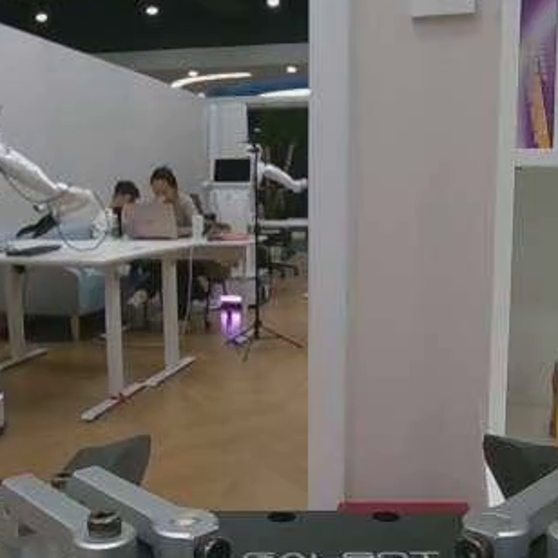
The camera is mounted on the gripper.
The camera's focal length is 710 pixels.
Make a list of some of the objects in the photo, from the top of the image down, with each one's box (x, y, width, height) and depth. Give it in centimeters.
black tripod: [226, 143, 78, 218], 488.0 cm
laptop: [121, 201, 58, 38], 478.5 cm

